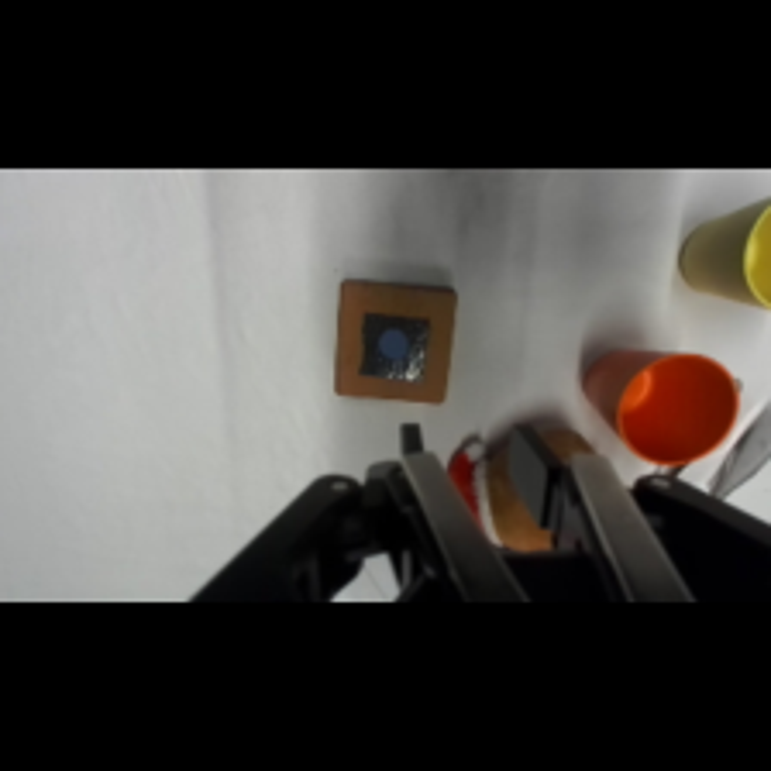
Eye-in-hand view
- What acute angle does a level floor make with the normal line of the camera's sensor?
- around 77°
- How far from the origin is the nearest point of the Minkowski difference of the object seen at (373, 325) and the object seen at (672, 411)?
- around 11.1 centimeters
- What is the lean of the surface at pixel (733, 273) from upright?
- around 9°
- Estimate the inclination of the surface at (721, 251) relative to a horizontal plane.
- around 81°
